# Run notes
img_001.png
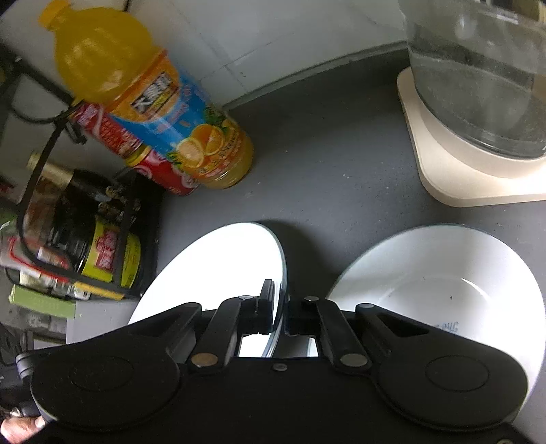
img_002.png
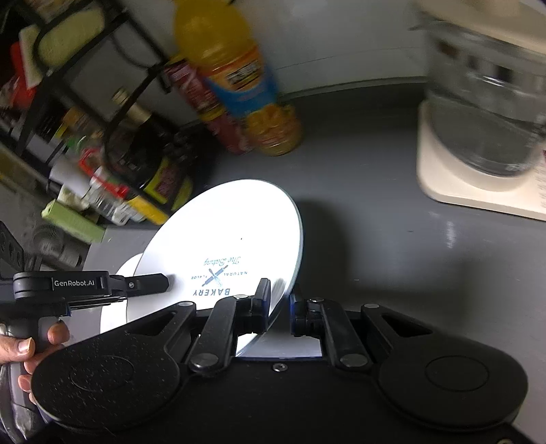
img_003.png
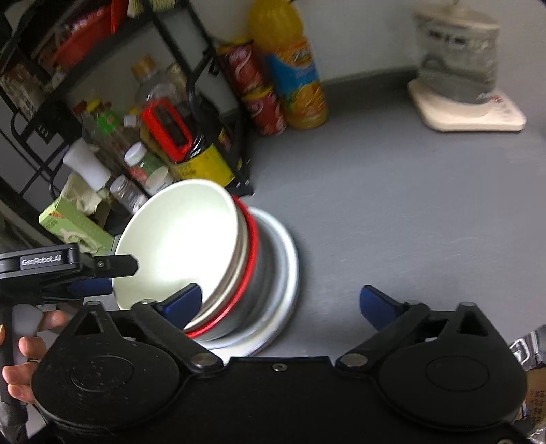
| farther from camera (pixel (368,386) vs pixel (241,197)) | pixel (241,197) |
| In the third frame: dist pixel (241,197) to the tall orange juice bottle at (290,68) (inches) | 8.8 |
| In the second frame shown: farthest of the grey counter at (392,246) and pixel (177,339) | grey counter at (392,246) |
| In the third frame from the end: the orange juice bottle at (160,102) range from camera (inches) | 7.0 |
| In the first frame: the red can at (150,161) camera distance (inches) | 10.3 |
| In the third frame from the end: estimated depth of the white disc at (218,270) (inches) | 7.8 |
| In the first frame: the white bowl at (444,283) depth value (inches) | 6.3 |
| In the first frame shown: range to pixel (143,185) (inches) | 12.7 |
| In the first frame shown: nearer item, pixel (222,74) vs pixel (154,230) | pixel (222,74) |
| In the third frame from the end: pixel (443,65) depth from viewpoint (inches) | 4.0 |
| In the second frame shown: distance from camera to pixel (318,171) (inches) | 13.0 |
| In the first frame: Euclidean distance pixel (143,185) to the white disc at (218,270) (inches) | 8.4 |
